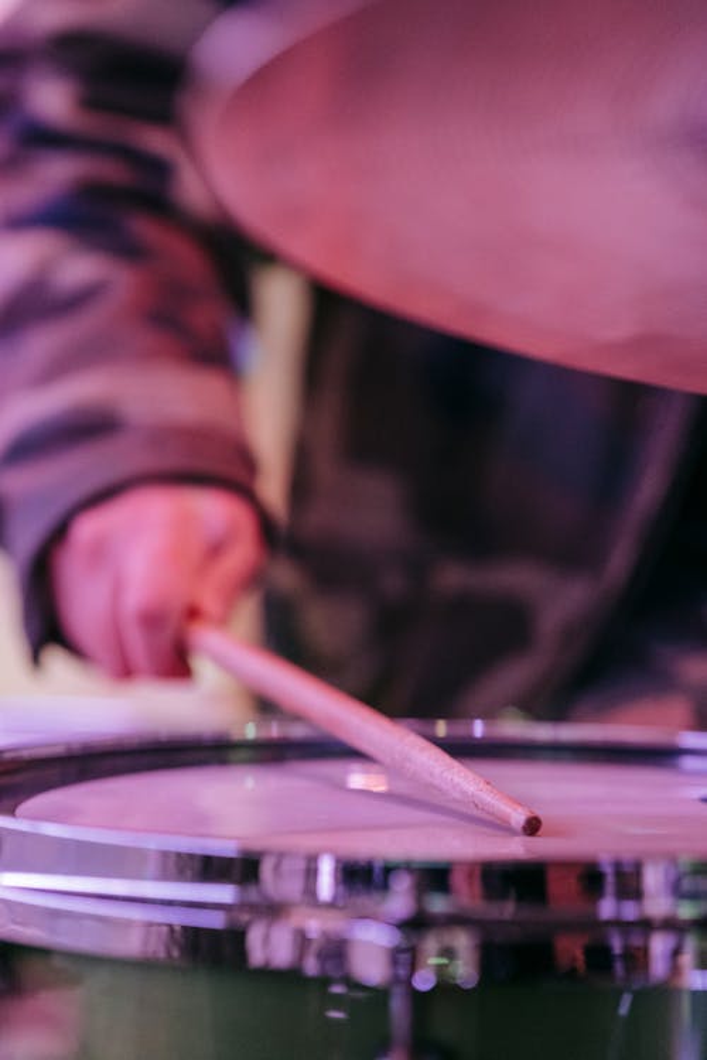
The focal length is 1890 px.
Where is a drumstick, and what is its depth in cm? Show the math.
Position in the image: (358, 725)
Endpoints: (188, 629), (539, 830)
Span in the image = sqrt((539 - 188)^2 + (830 - 629)^2) = 404 px
Actual span ≈ 19.0 cm
Depth = focal length * actual span / span in the image = 1890 * 19.0 / 404 = 88.9 cm
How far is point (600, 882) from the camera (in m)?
0.73
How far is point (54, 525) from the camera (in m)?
1.22
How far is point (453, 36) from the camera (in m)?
0.81
